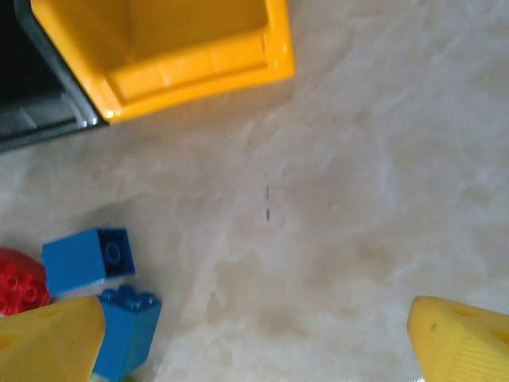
gripper lateral delta to the blue lego at (92, 256)	0.095 m left
the yellow container at (223, 45) in-plane end effector correction	0.017 m left / 0.071 m up
